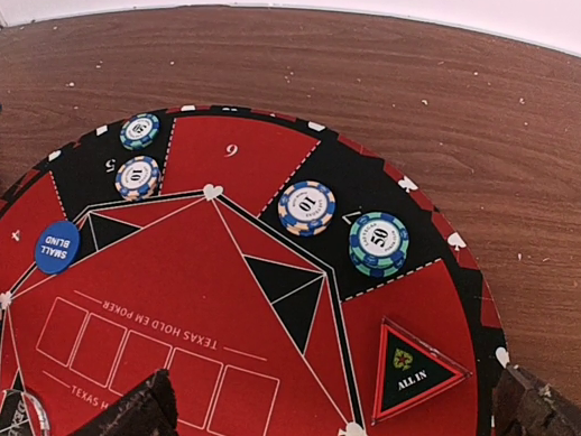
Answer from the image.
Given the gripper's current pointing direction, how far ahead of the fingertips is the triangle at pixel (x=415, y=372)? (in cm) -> About 9 cm.
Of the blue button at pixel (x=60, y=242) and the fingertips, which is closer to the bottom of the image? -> The fingertips are closer to the bottom edge than the blue button at pixel (x=60, y=242).
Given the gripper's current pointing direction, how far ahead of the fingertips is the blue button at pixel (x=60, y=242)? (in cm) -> About 16 cm.
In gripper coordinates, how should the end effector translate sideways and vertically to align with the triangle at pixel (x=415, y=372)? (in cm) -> Move 5 cm right and 10 cm down.
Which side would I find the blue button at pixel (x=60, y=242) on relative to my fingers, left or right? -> left
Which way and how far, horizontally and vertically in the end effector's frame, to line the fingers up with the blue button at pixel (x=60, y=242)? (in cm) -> Go 23 cm left and 5 cm down.
